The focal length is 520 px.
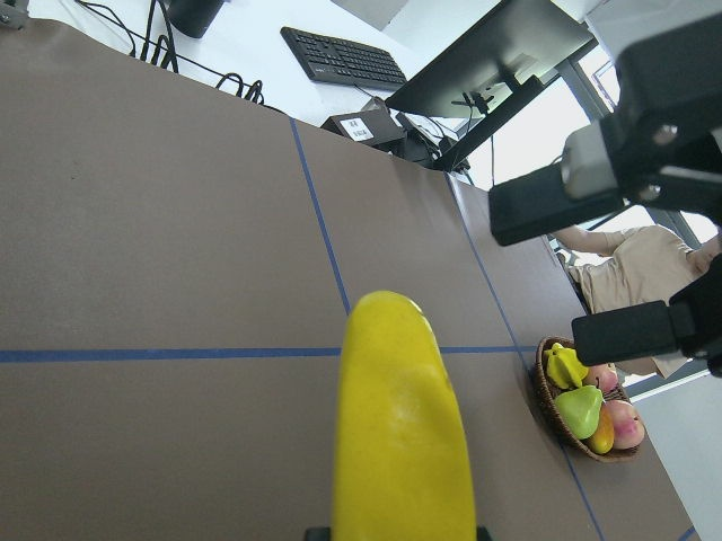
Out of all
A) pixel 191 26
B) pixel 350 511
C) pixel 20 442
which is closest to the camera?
pixel 350 511

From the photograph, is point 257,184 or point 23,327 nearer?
point 23,327

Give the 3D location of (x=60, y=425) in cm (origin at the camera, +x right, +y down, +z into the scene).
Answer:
(-22.8, 11.6, 39.6)

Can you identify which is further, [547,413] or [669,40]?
[547,413]

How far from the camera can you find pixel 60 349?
424 mm

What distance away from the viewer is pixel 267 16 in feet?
3.802

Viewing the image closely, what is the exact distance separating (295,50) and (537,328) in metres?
0.789

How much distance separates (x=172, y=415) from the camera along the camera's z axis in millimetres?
458

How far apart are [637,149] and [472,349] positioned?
68.9cm

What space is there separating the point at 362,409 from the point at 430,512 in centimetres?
3.7

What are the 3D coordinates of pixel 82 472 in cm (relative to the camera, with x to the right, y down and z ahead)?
(-20.8, 15.0, 39.1)

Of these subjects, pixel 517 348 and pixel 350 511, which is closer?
pixel 350 511

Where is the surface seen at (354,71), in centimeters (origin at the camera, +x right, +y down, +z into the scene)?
(-1.5, -49.5, 128.6)

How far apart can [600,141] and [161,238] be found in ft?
1.514

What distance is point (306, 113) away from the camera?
106.2cm

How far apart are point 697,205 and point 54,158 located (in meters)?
0.534

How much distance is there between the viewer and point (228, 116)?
0.720 metres

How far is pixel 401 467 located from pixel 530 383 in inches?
32.03

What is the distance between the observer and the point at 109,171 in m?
0.544

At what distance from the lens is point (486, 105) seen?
48.23 inches

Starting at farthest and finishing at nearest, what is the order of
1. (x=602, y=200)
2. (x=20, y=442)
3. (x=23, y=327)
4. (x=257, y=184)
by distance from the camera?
(x=257, y=184) → (x=23, y=327) → (x=20, y=442) → (x=602, y=200)

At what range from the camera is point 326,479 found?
53.3 centimetres

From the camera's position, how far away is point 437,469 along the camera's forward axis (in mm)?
159
